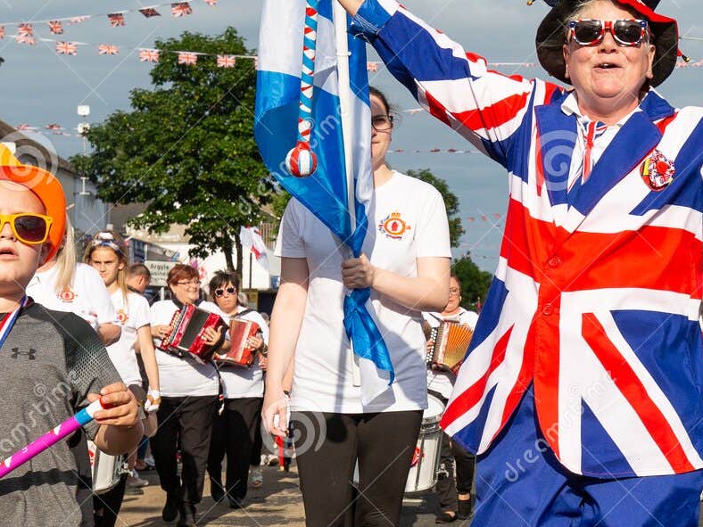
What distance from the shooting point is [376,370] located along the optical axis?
202 inches

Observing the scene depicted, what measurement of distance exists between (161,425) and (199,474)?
534 millimetres

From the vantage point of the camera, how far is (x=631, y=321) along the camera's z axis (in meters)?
3.49

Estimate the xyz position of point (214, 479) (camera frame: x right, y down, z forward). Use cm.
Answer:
(-119, 188, 1318)

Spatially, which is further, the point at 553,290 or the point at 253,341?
the point at 253,341

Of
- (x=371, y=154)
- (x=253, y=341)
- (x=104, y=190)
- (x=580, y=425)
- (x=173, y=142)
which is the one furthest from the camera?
(x=104, y=190)

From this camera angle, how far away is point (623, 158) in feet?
11.7

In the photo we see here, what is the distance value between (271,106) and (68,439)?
120cm

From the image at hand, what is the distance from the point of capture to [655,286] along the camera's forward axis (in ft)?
11.6

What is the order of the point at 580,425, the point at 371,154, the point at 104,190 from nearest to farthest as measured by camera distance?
the point at 580,425 → the point at 371,154 → the point at 104,190

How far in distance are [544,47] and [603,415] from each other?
3.45 ft

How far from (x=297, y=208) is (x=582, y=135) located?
2086mm

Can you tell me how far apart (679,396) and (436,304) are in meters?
2.01

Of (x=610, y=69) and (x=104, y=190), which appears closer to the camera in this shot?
(x=610, y=69)

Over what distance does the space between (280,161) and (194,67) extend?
43.1m

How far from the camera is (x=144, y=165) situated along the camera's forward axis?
4944 centimetres

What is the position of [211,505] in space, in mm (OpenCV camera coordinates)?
(-1210, 2098, 13130)

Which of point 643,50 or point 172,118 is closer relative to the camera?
point 643,50

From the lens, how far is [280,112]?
14.2 ft

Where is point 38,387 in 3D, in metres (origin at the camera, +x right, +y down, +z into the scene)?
(-0.72, 0.29, 3.52)

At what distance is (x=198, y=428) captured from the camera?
11646 mm

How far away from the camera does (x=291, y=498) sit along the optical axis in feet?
46.1

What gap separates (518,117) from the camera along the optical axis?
3719mm
